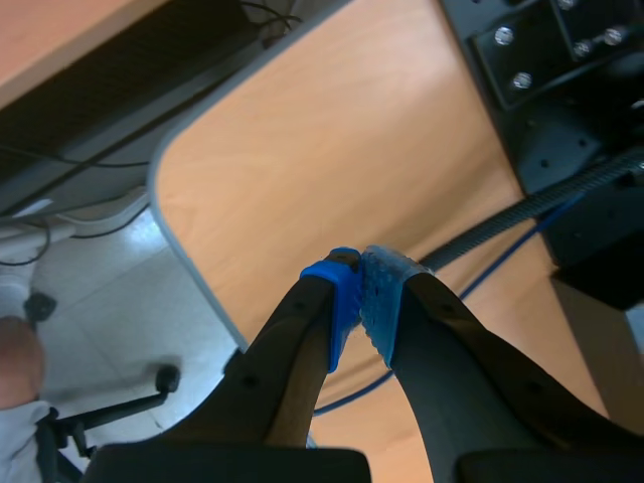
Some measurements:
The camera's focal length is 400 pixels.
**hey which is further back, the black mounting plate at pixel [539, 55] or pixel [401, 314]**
the black mounting plate at pixel [539, 55]

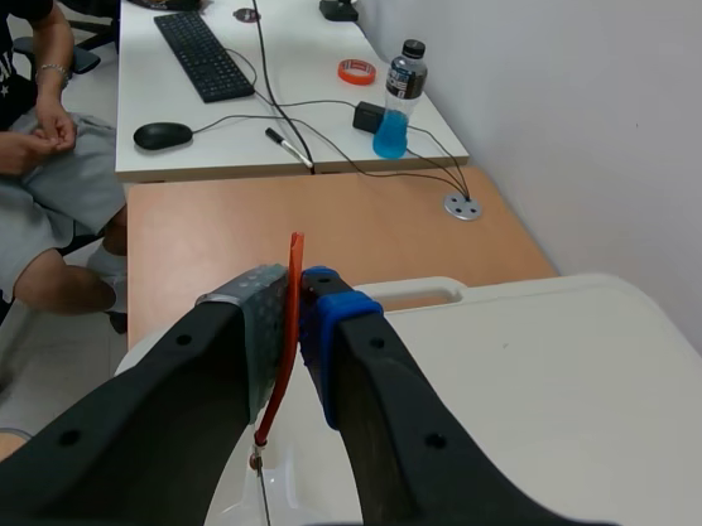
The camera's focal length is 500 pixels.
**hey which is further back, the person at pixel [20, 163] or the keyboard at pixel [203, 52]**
the keyboard

